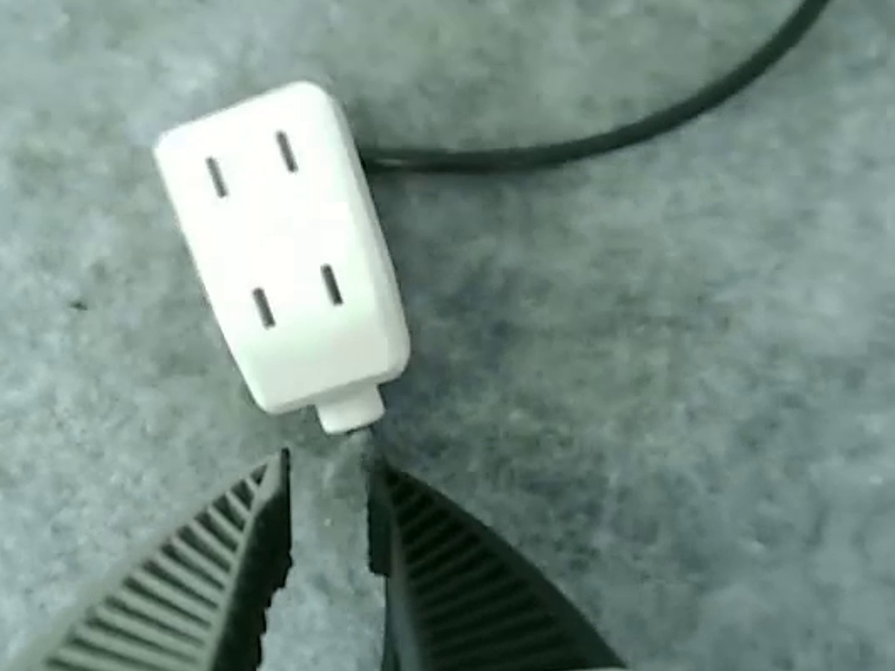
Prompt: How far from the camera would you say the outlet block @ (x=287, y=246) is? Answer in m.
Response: 0.123m

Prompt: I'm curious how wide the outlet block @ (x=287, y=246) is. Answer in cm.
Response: 3.1cm

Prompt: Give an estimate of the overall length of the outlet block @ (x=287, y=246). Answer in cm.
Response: 5.8cm

